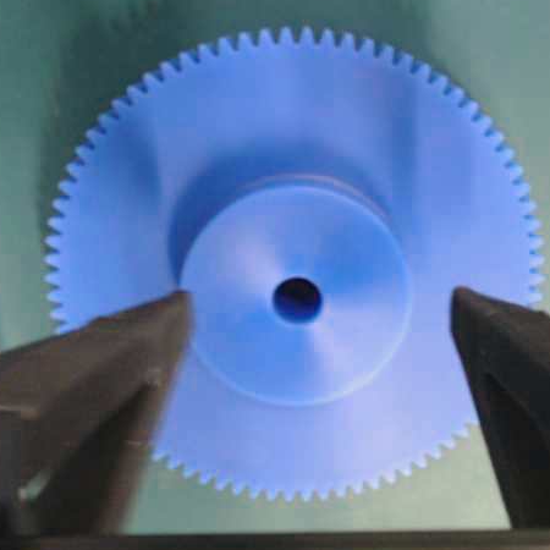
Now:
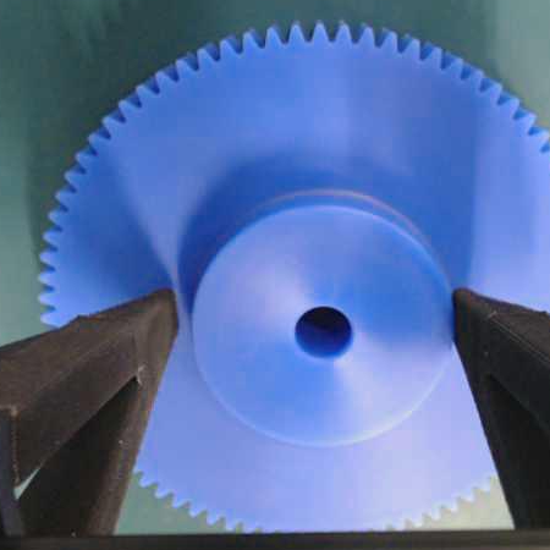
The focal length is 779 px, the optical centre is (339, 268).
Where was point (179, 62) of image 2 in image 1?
[163, 65]
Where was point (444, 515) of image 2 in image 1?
[417, 473]
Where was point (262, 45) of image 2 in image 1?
[235, 48]
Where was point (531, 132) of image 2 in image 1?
[474, 119]
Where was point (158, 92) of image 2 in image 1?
[146, 92]
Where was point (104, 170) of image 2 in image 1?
[100, 159]
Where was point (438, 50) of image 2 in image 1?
[389, 48]
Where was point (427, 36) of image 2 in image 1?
[380, 36]
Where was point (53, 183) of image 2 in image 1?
[55, 176]
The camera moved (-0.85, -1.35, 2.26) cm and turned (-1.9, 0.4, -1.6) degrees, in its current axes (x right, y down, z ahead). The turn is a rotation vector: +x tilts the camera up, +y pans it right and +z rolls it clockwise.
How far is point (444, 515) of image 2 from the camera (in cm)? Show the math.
Same point in image 1: (417, 473)
Lens distortion: small
With the camera's turn undone = (417, 473) rotated by (1.9, -0.4, 1.6) degrees = (406, 447)
Disparity in y = 447 - 515 = -68 px
Pixels from centre = 447 - 268 = 179 px
Depth = (focal length × move down - pixels from centre × move ahead) / disparity = (779 × (-1.35) - 179 × 2.26) / (-68) = (-1051.65 - 404.54) / (-68) = -1456.19 / (-68) = 21.4 cm
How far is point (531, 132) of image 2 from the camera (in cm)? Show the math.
Same point in image 1: (474, 119)
Lens distortion: small
With the camera's turn undone = (474, 119) rotated by (1.9, -0.4, 1.6) degrees = (474, 96)
Disparity in x = 474 - 531 = -57 px
Pixels from centre = 474 - 339 = 135 px
Depth = (focal length × move right - pixels from centre × move ahead) / disparity = (779 × (-0.85) - 135 × 2.26) / (-57) = (-662.15 - 305.1) / (-57) = -967.25 / (-57) = 17.0 cm
